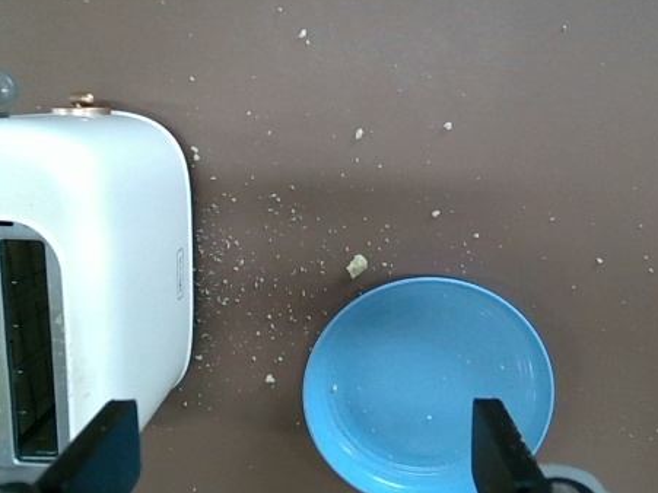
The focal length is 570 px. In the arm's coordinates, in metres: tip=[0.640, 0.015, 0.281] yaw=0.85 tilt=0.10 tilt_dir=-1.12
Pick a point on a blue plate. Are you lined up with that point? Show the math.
Blue plate: at (425, 388)
Spot straight below the gripper: (344, 210)
Offset right in the image ≈ 0.063 m
Offset up in the image ≈ -0.149 m
Image right, in the arm's axes = (cos(yaw), sin(yaw)) = (cos(0.85), sin(0.85)) = (0.660, 0.751)
Image up, in the arm's axes = (-sin(yaw), cos(yaw)) = (-0.751, 0.660)
Move = offset right × image right + offset up × image up = 0.063 × (0.660, 0.751) + (-0.149) × (-0.751, 0.660) = (0.153, -0.051) m
Goal = tip + move = (0.640, 0.015) + (0.153, -0.051) = (0.793, -0.036) m
Length of the move = √(0.153² + (-0.051)²) = 0.161 m
Lined up (within 0.02 m)? 0.161 ≥ 0.02, so no
